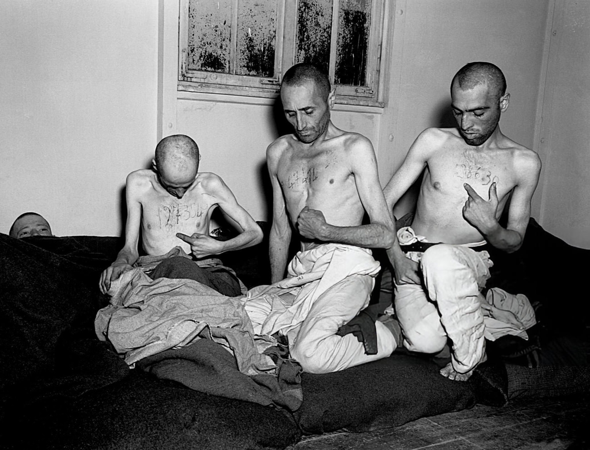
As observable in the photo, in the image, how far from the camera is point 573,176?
4.94 metres

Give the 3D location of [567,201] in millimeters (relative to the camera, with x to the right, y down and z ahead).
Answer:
(2270, -198, 5012)

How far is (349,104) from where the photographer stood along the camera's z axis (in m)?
4.59

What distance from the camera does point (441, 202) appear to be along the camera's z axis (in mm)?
3133

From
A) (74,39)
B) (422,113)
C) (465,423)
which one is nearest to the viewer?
(465,423)

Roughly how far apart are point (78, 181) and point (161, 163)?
3.83 feet

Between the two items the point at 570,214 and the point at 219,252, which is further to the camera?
the point at 570,214

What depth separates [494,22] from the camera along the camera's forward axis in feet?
16.4

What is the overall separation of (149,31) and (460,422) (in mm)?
3103

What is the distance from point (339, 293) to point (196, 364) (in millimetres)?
776

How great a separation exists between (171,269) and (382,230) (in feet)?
3.41

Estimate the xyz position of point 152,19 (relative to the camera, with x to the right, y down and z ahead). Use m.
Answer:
(-0.95, -1.38, 4.04)

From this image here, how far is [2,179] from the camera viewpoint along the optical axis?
12.6 ft

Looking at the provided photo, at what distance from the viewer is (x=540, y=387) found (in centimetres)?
279

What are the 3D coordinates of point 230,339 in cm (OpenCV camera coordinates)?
(-27, 48, 249)

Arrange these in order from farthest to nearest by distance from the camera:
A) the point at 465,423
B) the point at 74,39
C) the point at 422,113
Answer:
the point at 422,113, the point at 74,39, the point at 465,423

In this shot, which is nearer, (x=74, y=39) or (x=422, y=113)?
(x=74, y=39)

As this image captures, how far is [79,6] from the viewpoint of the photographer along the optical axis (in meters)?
3.85

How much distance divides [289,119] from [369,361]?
127cm

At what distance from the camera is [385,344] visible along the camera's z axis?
282cm

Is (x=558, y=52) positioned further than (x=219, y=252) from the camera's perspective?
Yes

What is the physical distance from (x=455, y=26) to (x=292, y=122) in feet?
7.96

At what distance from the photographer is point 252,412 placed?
221cm
